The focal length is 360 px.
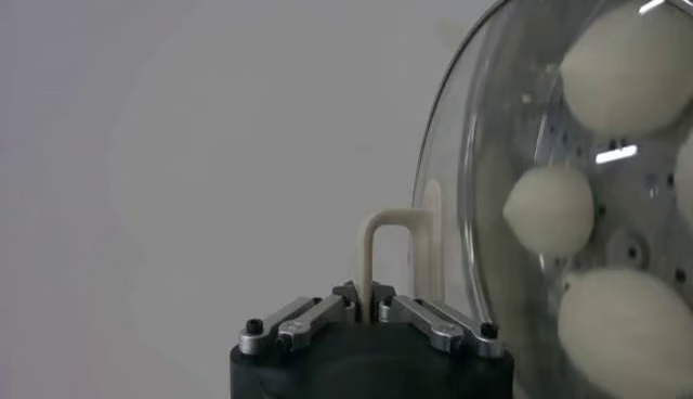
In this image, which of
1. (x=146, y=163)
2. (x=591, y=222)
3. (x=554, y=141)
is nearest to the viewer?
(x=591, y=222)

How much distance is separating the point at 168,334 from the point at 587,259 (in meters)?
0.50

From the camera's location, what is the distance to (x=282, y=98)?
55.9 centimetres

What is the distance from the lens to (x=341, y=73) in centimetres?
57.0

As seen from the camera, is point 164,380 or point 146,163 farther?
point 146,163

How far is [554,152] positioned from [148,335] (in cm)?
53.7

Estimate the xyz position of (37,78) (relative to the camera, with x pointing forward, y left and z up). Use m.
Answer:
(0.547, 0.482, 0.189)

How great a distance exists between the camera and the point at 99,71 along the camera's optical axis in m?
0.56

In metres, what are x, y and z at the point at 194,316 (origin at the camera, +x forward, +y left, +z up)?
(0.493, 0.214, -0.160)

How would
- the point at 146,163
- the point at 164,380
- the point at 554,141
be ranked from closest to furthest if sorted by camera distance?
the point at 554,141, the point at 164,380, the point at 146,163

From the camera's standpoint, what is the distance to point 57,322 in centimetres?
49.1

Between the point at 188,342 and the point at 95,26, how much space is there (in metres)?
0.52

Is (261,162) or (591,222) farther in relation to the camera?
(261,162)

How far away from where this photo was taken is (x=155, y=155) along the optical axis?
53.4 cm

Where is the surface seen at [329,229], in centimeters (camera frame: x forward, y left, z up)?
(52.2, 2.7, -4.1)

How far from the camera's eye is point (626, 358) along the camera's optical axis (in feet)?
0.52

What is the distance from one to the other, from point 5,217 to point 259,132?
15.06 inches

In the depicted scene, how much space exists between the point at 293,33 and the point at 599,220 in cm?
51.6

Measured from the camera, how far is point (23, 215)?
1.683ft

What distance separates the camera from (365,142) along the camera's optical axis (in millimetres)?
549

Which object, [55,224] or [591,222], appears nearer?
[591,222]

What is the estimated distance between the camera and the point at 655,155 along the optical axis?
0.20 meters

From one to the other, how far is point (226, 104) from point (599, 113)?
494 millimetres
